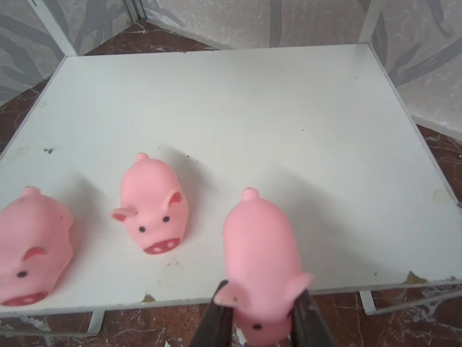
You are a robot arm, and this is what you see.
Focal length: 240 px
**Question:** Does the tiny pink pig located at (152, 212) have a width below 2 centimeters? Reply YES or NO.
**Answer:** NO.

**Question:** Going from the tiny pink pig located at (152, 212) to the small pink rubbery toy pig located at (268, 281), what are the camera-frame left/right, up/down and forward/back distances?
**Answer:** 5.4 centimeters to the right / 1.3 centimeters down / 3.6 centimeters back.

